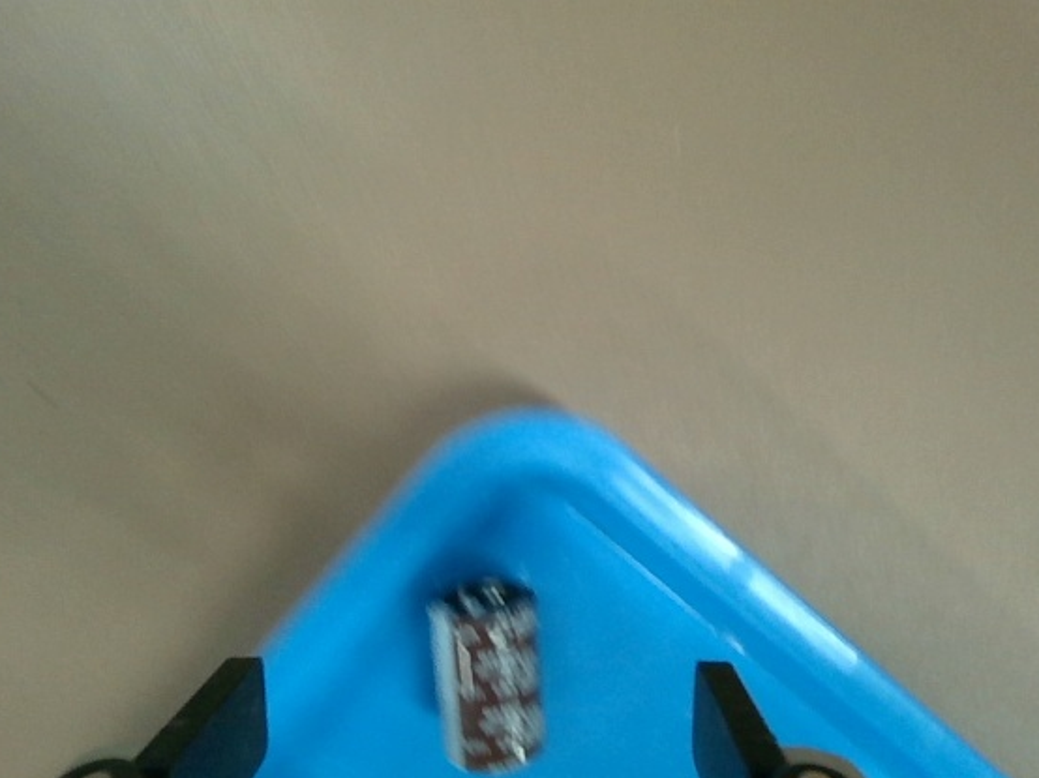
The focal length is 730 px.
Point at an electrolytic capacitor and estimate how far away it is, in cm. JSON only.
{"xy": [488, 675], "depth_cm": 19.1}
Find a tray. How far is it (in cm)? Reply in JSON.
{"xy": [672, 529], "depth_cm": 18.8}
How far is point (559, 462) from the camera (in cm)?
18.2
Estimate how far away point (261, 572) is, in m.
0.21
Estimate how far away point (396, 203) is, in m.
0.20
